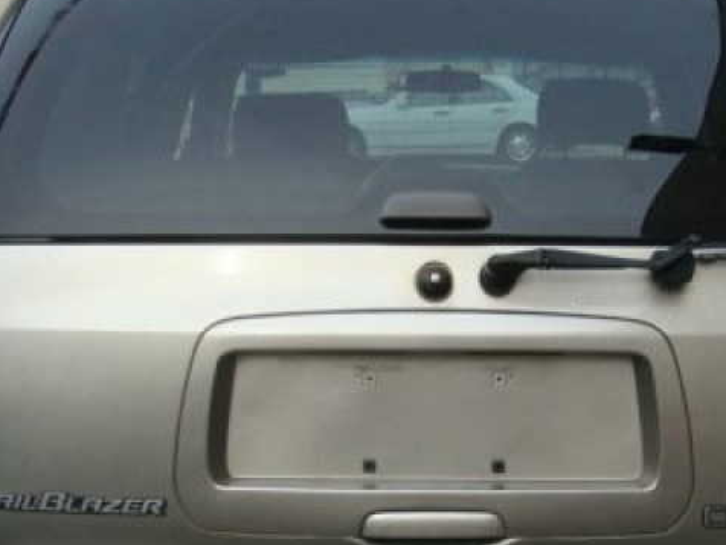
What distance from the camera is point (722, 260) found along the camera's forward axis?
2510 mm

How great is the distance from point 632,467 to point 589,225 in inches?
15.5

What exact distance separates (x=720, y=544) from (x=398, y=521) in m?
0.51

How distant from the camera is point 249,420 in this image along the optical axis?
2.52 m

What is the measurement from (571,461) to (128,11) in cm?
113

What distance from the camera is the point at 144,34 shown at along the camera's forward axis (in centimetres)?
285

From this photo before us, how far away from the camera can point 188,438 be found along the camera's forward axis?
2499mm

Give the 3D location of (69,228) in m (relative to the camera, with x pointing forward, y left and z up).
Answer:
(2.61, 0.48, 0.07)

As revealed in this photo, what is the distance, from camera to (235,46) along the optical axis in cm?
283

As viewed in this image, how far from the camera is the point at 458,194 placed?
2559 millimetres

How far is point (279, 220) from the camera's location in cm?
257

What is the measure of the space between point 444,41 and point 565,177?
0.36 meters

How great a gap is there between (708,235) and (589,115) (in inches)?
12.9

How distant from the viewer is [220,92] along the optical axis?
9.17 feet

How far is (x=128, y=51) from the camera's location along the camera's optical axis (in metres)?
2.82

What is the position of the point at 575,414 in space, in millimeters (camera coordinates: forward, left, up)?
(2492, -336, -224)

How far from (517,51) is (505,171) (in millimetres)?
285

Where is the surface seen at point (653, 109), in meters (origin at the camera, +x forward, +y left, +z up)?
(2.72, -0.50, 0.28)
